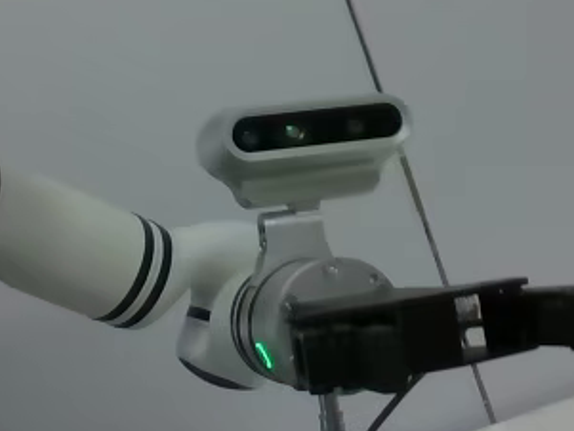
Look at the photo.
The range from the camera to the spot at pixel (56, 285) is 54 centimeters.
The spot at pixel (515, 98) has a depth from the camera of 84 centimeters.
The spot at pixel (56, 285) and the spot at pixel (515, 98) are 43 centimeters apart.
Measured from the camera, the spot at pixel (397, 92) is 83 centimeters away.
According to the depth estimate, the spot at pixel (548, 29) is 84 centimeters from the camera.
